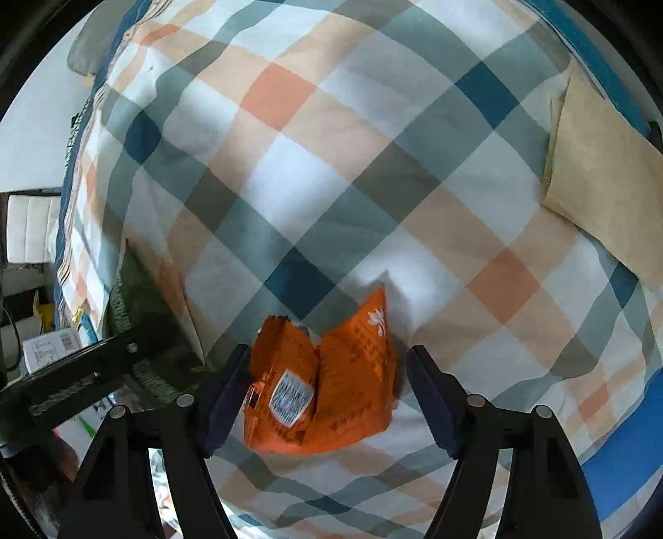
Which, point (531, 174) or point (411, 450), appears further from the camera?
point (411, 450)

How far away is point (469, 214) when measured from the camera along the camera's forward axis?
9.2 centimetres

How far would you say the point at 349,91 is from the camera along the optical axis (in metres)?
0.086

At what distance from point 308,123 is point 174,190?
0.081 metres

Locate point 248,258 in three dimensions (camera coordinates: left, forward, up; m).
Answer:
(0.039, 0.120, 0.011)

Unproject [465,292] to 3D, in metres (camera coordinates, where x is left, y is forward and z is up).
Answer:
(-0.059, 0.099, -0.005)

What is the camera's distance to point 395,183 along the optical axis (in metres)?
0.096

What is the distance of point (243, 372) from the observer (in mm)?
88

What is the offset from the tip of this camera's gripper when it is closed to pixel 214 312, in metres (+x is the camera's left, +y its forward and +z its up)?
(0.064, 0.001, 0.019)

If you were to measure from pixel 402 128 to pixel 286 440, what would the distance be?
0.436ft

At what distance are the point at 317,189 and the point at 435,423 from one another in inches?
4.02

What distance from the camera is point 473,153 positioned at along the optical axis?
0.277 feet

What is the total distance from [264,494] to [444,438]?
18.3 cm

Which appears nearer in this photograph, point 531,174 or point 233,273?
point 531,174

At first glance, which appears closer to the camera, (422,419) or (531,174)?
(531,174)

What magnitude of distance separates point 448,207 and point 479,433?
3.29 inches

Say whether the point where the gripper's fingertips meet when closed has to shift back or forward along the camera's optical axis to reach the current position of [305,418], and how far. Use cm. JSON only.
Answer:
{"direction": "back", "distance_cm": 4.1}

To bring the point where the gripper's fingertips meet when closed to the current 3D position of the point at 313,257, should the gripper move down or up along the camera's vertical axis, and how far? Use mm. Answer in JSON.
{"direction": "up", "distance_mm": 47}

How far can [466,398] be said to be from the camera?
0.227 feet

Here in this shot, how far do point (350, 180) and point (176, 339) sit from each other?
0.126 m

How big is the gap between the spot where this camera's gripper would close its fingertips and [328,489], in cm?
11.4

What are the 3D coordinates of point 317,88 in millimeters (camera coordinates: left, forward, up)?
(5, 87, 84)

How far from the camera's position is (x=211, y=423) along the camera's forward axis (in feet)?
0.206

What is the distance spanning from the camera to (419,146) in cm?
8.9

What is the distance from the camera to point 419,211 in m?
0.097
